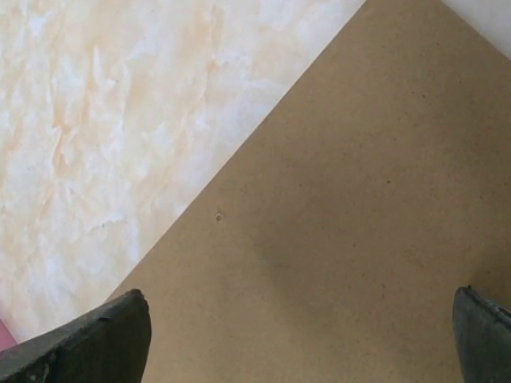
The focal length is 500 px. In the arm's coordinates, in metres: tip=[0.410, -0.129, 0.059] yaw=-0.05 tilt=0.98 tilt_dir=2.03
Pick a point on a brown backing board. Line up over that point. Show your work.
Brown backing board: pixel (418, 181)
Spot straight below the gripper: (356, 285)
Offset right in the image: about 0.021 m
Offset up in the image: about 0.036 m
Image right, in the arm's axes = (cos(yaw), sin(yaw)) = (cos(-0.05), sin(-0.05)) = (0.999, -0.050)
Image up, in the arm's axes = (-sin(yaw), cos(yaw)) = (0.050, 0.999)
Move = offset right * image right + offset up * image up = 0.021 * (0.999, -0.050) + 0.036 * (0.050, 0.999) = (0.023, 0.035) m
New position = tip + move = (0.410, -0.129) + (0.023, 0.035) = (0.433, -0.094) m
Distance to move = sqrt(0.023^2 + 0.035^2) = 0.042 m
Lined up to begin with (within 0.02 m)? 0.042 >= 0.02, so no
